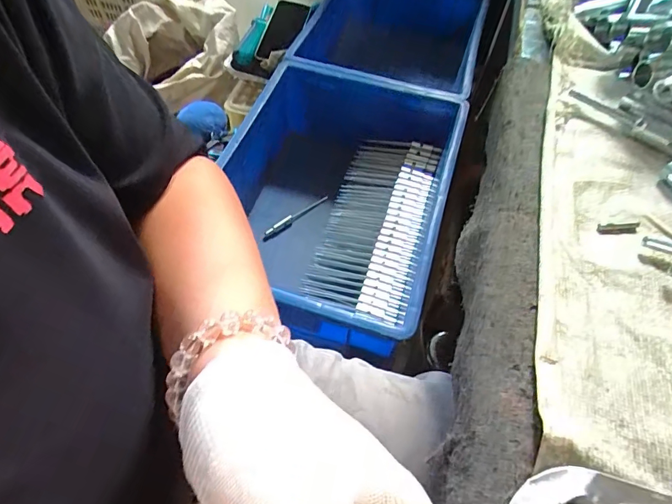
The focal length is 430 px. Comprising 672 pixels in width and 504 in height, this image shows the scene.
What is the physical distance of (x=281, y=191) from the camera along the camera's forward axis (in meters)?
0.69

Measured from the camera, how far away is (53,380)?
15.8 centimetres

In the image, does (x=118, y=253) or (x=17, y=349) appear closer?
(x=17, y=349)

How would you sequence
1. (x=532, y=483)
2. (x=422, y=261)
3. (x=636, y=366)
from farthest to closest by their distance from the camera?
1. (x=422, y=261)
2. (x=636, y=366)
3. (x=532, y=483)

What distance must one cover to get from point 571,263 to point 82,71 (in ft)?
0.99

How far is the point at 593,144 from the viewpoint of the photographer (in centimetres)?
36.2

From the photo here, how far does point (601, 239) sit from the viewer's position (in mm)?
304

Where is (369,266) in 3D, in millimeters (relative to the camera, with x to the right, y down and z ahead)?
(43, 18, 573)

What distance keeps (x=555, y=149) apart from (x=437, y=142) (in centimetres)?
35.4

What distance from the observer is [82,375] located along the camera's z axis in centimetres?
16.9

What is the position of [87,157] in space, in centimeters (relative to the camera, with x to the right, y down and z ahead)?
(-12.1, -4.6, 20.6)

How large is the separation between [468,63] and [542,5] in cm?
71.2

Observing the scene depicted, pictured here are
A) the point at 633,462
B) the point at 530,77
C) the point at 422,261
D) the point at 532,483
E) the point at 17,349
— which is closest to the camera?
the point at 17,349

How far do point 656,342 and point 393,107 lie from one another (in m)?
0.50

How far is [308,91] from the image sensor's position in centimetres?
69.4

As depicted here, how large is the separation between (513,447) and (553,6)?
454 millimetres

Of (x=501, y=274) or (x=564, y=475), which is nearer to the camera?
(x=564, y=475)

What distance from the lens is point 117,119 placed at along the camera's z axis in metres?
0.24

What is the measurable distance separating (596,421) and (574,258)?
10.5 centimetres

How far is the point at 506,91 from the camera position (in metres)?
0.41

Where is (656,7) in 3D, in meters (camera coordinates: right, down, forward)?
(0.297, -0.227, 0.418)

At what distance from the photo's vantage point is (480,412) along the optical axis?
0.755 feet

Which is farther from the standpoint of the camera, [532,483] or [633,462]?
[633,462]
